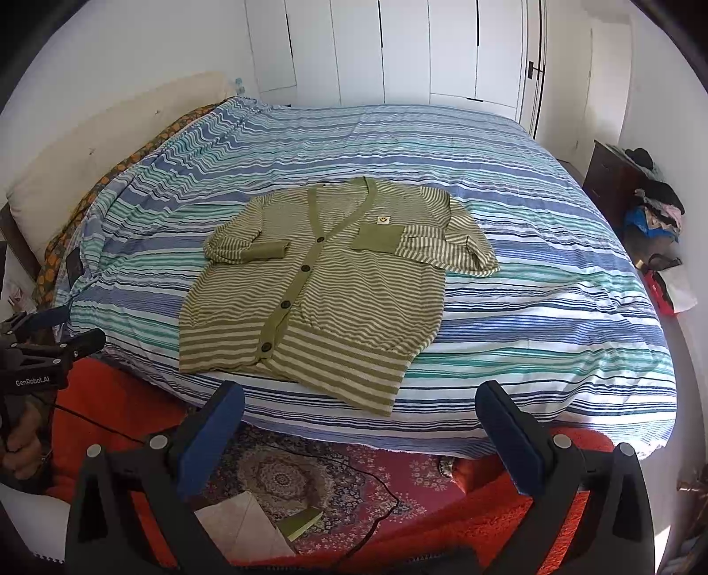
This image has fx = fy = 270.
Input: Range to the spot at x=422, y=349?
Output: Roughly 32.6 cm from the viewpoint.
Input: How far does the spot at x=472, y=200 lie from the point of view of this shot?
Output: Approximately 57.1 cm.
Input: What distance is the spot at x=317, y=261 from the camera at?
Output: Looks like 47.4 cm.
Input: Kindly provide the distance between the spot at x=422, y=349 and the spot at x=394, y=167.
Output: approx 58.6 cm
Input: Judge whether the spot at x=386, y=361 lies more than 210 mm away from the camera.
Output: yes
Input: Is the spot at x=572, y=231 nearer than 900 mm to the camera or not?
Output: yes
